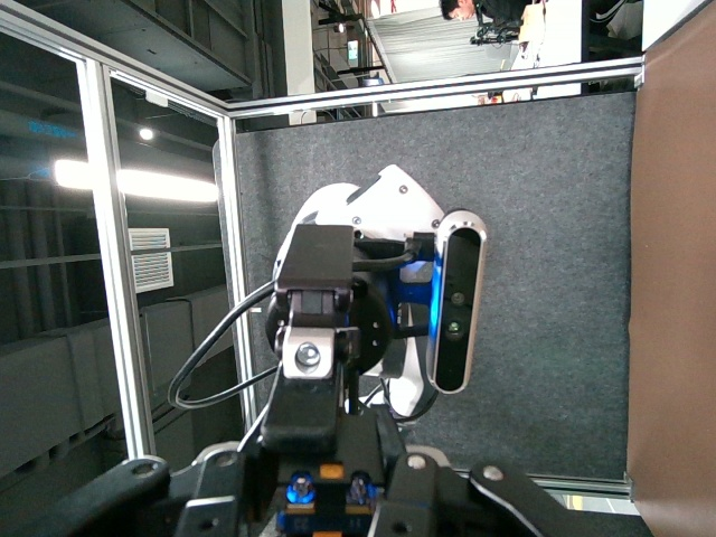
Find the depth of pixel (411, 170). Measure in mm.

Its depth is about 1338 millimeters.

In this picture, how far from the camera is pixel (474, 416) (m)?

About 1.375 meters.

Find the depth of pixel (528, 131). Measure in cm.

The camera is 124.0 centimeters from pixel (528, 131).

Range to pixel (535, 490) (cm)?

Estimated at 10.2 centimeters.

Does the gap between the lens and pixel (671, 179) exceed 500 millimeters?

yep

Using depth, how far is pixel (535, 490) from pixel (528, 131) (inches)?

51.2 inches or so.

